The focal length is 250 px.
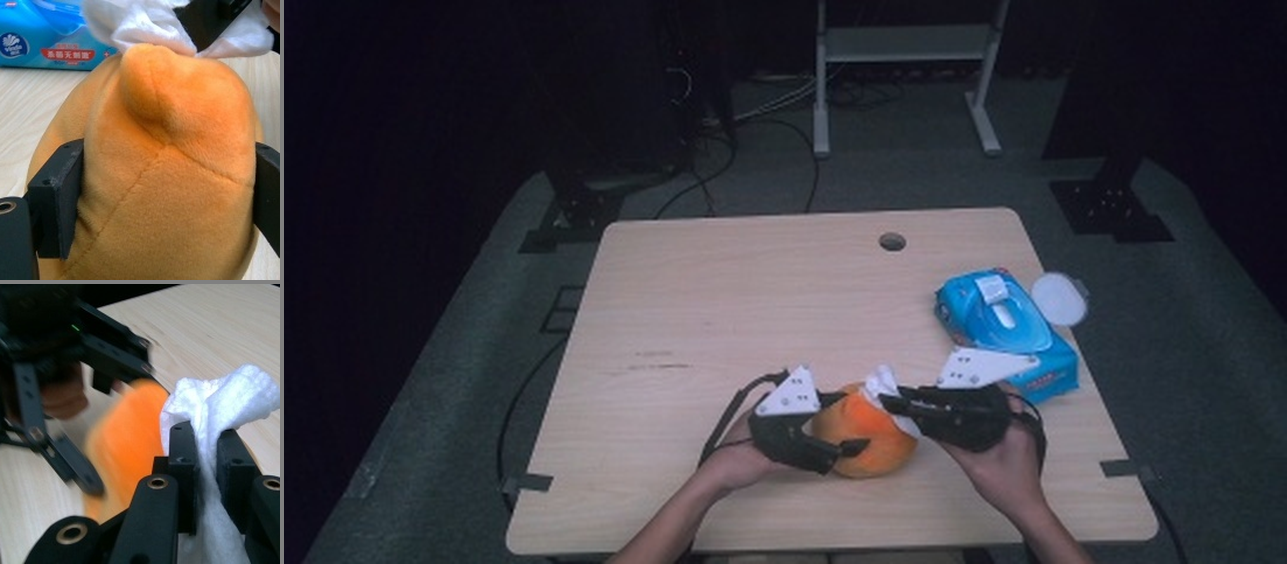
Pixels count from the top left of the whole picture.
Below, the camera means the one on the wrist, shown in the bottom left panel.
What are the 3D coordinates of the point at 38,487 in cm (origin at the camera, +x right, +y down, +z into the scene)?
(-9.3, 6.0, 25.3)

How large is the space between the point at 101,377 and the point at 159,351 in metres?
0.218

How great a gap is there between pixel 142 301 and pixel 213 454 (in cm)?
52.3

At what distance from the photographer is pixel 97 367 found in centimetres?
18.2

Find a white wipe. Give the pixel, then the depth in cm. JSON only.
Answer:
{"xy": [222, 403], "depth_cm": 9.3}

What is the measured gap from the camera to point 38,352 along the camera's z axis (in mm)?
158

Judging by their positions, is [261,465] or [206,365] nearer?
[261,465]

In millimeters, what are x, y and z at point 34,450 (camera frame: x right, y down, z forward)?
(-53, 14, 138)

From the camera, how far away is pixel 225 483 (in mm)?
73

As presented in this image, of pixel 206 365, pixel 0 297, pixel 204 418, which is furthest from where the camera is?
pixel 206 365

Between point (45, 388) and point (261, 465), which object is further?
point (261, 465)

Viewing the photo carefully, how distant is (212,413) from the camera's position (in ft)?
0.307

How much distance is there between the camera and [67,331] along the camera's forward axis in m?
0.165

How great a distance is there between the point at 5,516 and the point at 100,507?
0.172m

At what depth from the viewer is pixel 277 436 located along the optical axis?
0.250m

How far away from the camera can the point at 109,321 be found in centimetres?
17.8

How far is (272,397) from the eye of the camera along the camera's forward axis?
0.092m

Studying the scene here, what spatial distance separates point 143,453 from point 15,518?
18.2 cm
